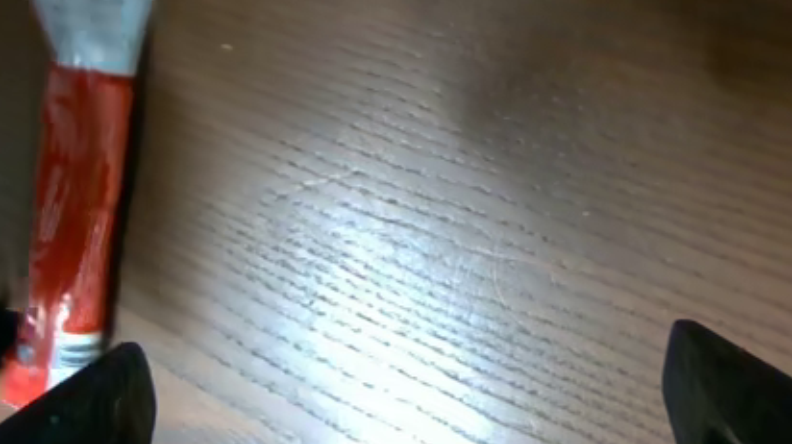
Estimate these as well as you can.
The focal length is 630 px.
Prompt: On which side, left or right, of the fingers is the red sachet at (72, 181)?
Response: Going by the photo, left.

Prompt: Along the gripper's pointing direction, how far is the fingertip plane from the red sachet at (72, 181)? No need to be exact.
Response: The red sachet at (72, 181) is 93 millimeters ahead.

